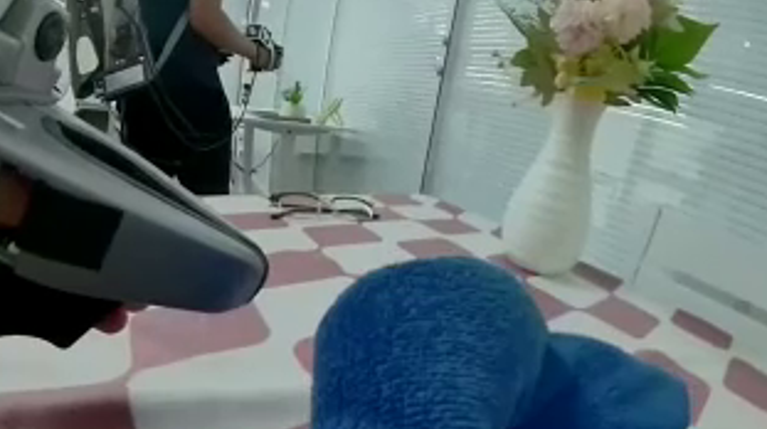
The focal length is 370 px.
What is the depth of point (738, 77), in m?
0.558
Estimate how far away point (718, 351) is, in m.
0.309
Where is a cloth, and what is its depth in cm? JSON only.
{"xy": [445, 375], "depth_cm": 8.5}
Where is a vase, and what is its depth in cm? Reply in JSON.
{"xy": [548, 210], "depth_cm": 38.2}
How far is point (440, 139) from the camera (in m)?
1.242
